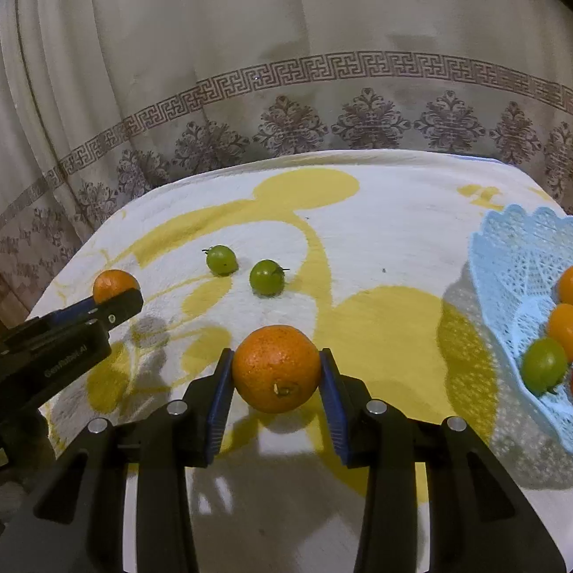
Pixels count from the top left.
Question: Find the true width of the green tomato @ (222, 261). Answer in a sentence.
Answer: Side to side, the width of the green tomato @ (222, 261) is about 30 millimetres.

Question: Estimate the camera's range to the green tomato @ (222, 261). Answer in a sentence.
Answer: The depth of the green tomato @ (222, 261) is 256 millimetres.

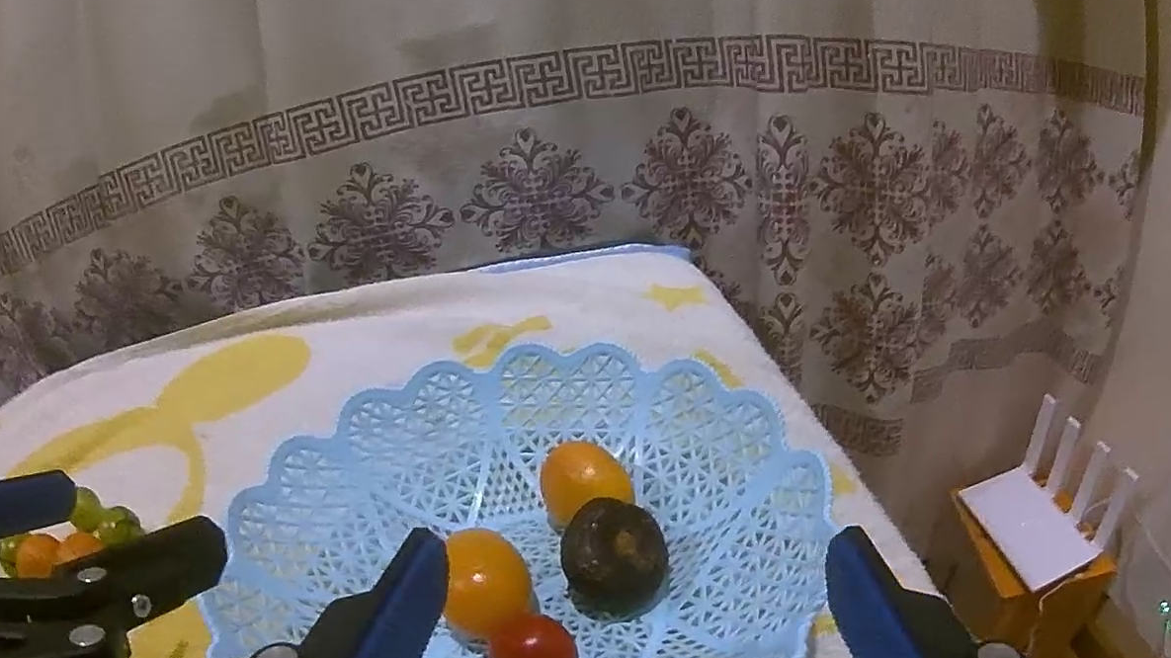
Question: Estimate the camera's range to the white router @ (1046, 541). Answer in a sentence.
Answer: The depth of the white router @ (1046, 541) is 727 millimetres.

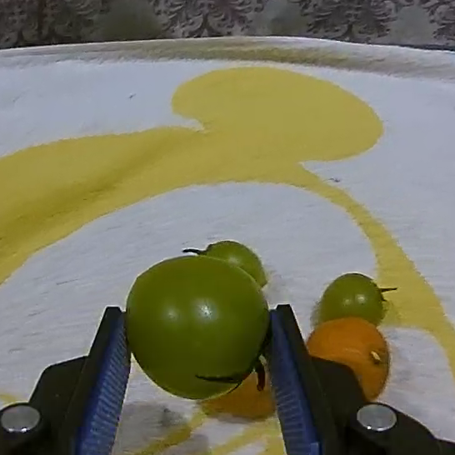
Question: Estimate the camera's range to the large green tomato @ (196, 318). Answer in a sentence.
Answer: The depth of the large green tomato @ (196, 318) is 109 millimetres.

